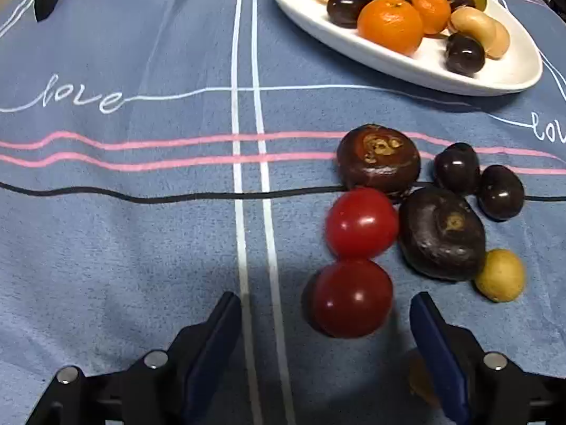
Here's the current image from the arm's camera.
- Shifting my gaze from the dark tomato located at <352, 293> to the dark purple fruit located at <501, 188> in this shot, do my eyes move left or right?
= right
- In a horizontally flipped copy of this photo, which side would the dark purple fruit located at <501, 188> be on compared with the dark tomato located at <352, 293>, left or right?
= left
